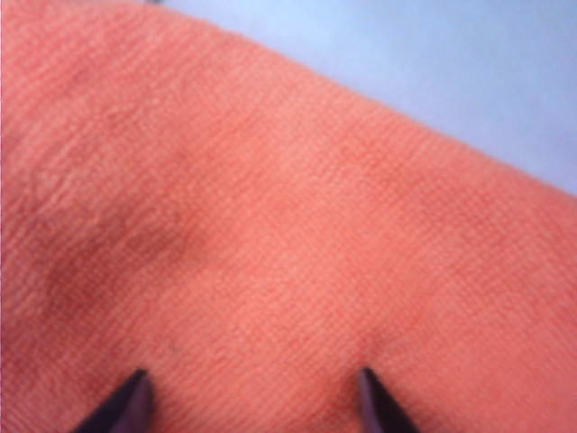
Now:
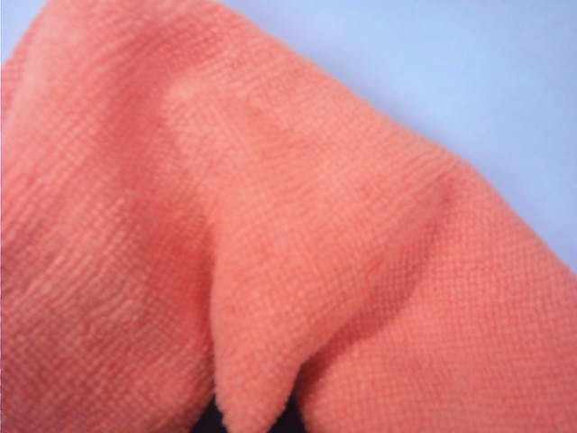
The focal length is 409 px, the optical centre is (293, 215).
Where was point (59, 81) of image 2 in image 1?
out of view
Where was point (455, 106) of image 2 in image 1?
out of view
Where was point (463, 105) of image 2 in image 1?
out of view
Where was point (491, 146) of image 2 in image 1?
out of view
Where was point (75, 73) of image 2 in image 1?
out of view
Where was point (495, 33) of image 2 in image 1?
out of view
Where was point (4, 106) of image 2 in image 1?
out of view
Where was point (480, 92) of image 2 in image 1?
out of view
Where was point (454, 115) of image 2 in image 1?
out of view
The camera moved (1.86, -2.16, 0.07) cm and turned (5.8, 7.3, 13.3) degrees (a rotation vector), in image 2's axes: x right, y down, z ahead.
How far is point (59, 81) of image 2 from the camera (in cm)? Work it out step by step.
Match in image 1: out of view, so can't triangulate
Depth by eye ≈ 9.0 cm
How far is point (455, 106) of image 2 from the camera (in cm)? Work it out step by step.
Match in image 1: out of view, so can't triangulate
Depth by eye ≈ 11.9 cm
